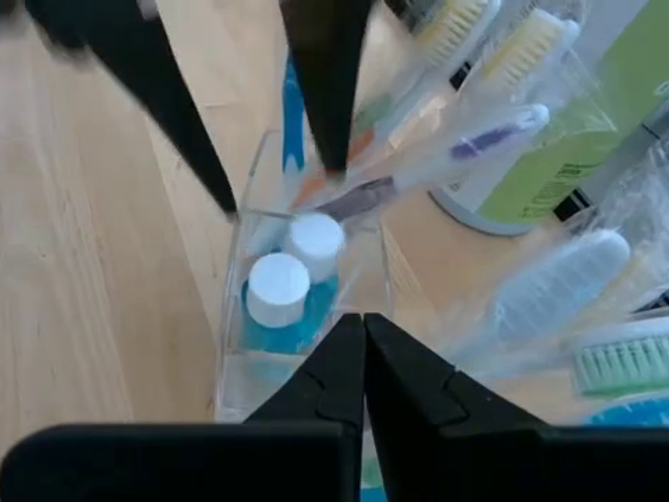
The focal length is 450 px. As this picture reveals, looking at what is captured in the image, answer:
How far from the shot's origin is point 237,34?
41.3 centimetres

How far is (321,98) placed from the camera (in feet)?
0.548

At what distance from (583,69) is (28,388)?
321 millimetres

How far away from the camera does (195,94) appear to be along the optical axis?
1.155 ft

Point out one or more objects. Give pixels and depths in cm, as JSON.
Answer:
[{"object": "toothbrushing station", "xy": [294, 299], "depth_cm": 16.3}]

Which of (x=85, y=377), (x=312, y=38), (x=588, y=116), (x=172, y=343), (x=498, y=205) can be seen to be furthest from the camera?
(x=498, y=205)

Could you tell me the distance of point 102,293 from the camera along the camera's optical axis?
0.793 feet

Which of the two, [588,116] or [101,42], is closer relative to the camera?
[101,42]

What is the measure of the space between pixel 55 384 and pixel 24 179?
13.5 centimetres

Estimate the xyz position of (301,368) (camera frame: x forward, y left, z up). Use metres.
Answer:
(0.074, 0.006, -0.019)

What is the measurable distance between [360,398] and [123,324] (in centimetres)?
20.7

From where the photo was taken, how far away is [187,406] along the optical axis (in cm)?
22.2

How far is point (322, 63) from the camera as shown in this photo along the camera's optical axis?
0.160 m

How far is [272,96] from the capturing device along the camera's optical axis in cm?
37.6

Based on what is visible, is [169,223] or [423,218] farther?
[423,218]

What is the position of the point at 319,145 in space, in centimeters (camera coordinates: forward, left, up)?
(17.8, 0.6, 4.2)

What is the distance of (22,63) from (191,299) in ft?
0.762

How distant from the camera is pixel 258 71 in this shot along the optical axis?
389mm
